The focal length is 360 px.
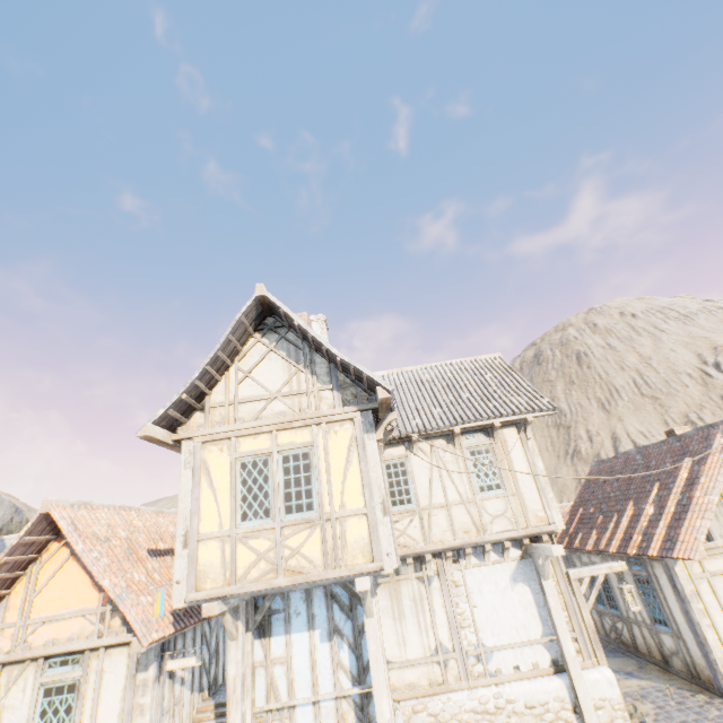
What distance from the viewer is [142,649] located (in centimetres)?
686

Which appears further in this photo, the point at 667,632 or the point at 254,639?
the point at 667,632

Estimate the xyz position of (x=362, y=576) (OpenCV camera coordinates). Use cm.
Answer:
(1, 387, 651)

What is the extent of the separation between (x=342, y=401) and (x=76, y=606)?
7504mm

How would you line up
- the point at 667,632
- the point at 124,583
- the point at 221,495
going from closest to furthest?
1. the point at 221,495
2. the point at 124,583
3. the point at 667,632

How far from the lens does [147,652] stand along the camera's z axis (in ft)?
25.5

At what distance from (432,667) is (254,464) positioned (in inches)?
266

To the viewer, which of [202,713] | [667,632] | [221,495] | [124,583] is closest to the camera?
[221,495]

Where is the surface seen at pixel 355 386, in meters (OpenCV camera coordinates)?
(-0.14, 0.56, 8.03)

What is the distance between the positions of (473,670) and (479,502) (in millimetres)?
3840

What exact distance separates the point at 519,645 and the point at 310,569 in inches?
244

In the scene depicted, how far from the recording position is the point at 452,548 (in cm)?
945

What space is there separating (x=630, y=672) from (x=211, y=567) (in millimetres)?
12159

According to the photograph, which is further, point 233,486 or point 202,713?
point 202,713

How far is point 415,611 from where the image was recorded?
930 centimetres

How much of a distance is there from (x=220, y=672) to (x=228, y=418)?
820cm

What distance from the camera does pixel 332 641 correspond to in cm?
783

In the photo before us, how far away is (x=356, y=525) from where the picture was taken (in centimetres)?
687

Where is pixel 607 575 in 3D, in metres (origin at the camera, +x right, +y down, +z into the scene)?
(8.23, 7.17, 12.10)

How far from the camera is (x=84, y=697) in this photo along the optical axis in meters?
7.50

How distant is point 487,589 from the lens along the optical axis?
943 centimetres

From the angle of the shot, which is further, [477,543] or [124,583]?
[477,543]

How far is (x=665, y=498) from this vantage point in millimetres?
10672
